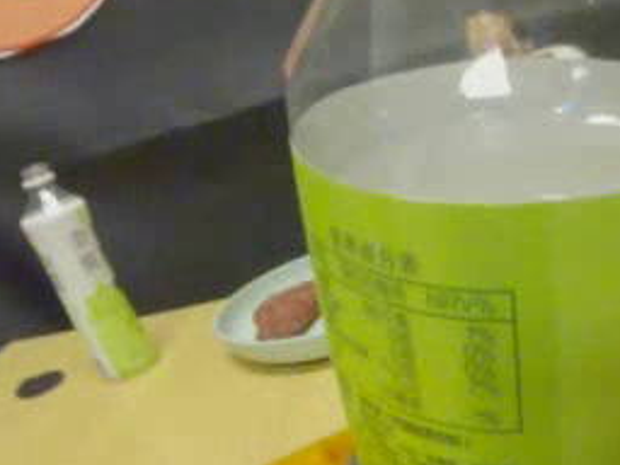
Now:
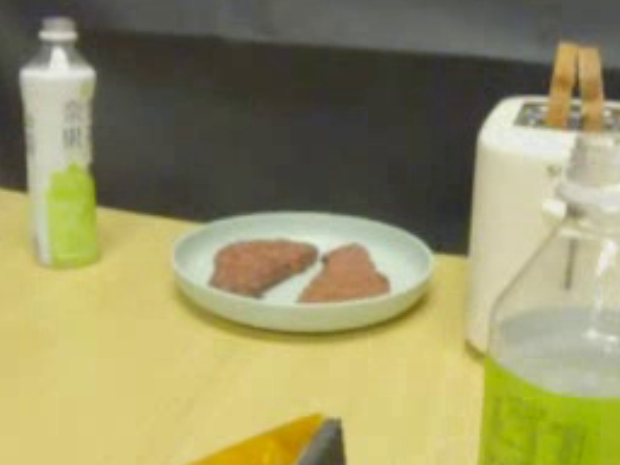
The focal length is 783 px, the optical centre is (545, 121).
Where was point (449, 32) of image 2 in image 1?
hidden
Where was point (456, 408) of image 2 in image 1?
hidden
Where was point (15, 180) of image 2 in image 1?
[59, 320]
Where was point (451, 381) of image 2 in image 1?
hidden
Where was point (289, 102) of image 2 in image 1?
[268, 157]
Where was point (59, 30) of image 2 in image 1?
[37, 175]
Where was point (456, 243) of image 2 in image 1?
hidden
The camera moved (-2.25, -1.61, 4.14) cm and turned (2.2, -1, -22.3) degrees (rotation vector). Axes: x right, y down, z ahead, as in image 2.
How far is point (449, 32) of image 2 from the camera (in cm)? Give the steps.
Match in image 1: hidden, so can't triangulate
Depth by eye ≈ 71.2 cm
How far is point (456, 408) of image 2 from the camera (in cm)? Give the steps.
Match in image 1: hidden, so can't triangulate
Depth by eye ≈ 39.8 cm
